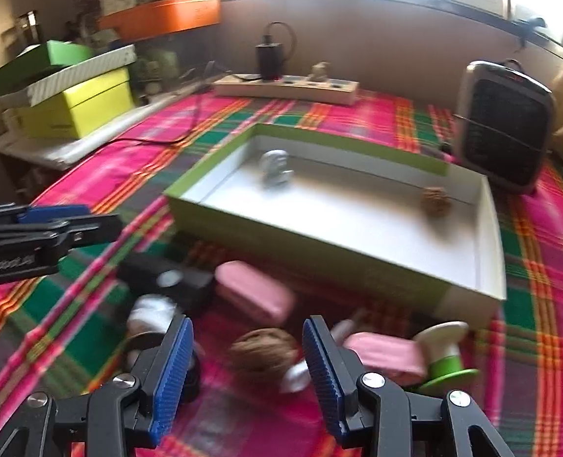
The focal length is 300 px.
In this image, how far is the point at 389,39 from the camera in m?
0.498

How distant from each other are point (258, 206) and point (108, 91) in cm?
43.0

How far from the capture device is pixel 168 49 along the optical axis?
21.24 inches

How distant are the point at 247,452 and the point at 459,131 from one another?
1.157 feet

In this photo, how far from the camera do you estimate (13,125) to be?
0.564m

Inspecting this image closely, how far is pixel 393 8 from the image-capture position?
453mm

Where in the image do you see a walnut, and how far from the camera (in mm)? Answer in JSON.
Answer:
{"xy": [436, 200], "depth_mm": 228}

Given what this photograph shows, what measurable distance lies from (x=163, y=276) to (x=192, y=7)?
0.599 m

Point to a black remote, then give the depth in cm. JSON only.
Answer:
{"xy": [168, 284], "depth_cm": 16.8}

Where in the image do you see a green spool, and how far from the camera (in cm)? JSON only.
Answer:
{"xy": [444, 352], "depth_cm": 13.1}

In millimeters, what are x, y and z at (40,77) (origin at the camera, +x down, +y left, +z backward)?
(-258, 377, -328)

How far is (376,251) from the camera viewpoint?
0.214 m

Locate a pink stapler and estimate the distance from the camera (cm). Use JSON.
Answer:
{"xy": [254, 293], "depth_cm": 16.4}

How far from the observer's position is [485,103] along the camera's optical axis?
0.246 metres

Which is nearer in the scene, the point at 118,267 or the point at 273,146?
the point at 118,267

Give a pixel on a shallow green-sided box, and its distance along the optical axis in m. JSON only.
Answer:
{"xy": [294, 256], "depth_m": 0.190}

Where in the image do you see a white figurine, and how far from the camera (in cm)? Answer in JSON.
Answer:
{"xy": [277, 167], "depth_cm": 27.8}

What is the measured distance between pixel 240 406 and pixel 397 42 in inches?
25.30

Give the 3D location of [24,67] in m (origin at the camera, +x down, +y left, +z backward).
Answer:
(-0.266, 0.387, -0.291)

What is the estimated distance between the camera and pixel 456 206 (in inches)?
9.97

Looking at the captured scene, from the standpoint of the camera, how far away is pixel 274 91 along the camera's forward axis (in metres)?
0.485

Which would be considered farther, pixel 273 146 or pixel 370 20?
pixel 370 20
